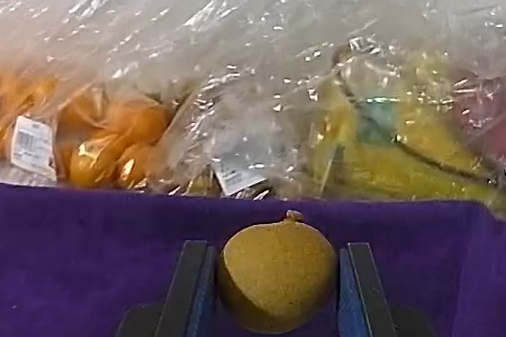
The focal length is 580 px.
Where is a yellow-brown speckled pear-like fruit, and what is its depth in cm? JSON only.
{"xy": [275, 282], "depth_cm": 11.4}
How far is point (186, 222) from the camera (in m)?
0.323
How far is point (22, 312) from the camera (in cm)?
30.2
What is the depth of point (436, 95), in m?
0.306
